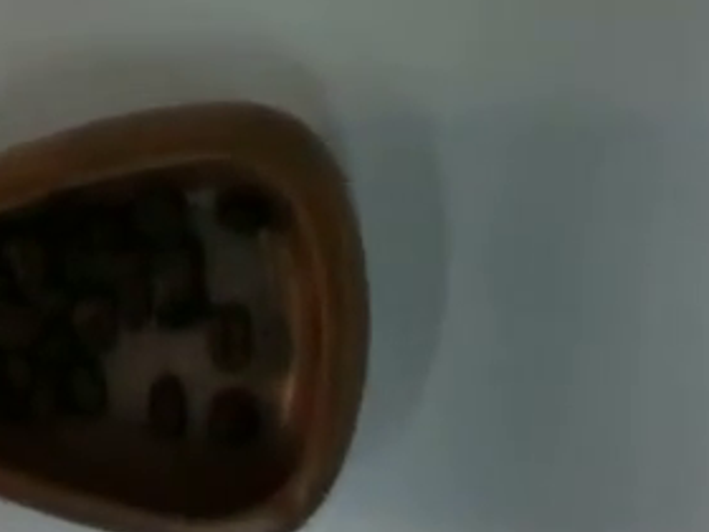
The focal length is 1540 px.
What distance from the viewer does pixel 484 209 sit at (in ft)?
0.93

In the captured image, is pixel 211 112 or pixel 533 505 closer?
pixel 211 112

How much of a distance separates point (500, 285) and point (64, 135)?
8.4cm

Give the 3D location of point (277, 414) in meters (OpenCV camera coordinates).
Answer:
(-0.014, 0.026, 0.273)

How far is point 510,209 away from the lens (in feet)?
0.93

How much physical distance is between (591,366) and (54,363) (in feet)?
0.32

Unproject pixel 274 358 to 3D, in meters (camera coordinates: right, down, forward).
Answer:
(-0.014, 0.016, 0.273)

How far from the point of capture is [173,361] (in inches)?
10.92

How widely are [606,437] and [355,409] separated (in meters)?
0.05

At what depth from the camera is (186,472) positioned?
0.891 feet

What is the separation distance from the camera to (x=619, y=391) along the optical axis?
0.945 ft

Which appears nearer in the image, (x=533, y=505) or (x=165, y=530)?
(x=165, y=530)

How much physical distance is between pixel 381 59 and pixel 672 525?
103mm

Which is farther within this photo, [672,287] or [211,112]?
[672,287]

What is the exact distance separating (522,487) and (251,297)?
0.206 ft

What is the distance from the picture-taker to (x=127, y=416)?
0.28m

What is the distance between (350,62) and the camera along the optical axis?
0.28 m

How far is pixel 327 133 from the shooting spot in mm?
280

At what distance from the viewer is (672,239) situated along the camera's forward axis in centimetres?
28.5

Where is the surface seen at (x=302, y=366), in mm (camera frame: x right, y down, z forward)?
(-9, 17, 267)
